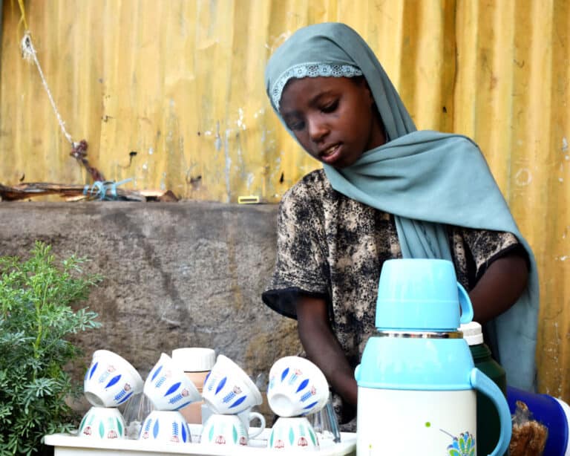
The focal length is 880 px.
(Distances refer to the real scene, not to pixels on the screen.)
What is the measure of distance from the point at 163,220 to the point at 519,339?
131 centimetres

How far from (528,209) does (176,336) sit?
51.8 inches

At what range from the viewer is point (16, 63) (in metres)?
3.62

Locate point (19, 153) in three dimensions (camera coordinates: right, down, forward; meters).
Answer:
(-1.09, -0.31, 3.63)

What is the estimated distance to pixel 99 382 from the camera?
1.57 meters

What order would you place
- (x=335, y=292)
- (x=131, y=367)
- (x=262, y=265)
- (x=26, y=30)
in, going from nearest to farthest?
1. (x=131, y=367)
2. (x=335, y=292)
3. (x=262, y=265)
4. (x=26, y=30)

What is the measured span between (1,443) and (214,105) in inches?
77.4

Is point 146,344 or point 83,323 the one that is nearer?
point 83,323

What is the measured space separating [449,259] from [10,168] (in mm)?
2005

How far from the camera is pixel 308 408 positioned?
1479mm

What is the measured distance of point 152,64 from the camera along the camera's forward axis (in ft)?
11.4

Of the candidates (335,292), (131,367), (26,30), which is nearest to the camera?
(131,367)

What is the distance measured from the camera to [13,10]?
3639 millimetres

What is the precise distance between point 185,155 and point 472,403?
226cm

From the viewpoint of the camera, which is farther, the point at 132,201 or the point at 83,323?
the point at 132,201

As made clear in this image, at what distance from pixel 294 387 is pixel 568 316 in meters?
1.86

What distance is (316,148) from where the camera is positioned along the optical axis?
2.45 m

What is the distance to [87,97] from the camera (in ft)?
11.6

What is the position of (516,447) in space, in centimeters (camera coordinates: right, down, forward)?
(47, 44, 178)

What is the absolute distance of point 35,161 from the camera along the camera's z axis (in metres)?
3.61

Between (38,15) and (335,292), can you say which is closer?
(335,292)

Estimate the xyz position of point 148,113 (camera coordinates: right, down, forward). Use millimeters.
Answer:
(-538, -451, 3463)

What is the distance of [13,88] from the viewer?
363 centimetres
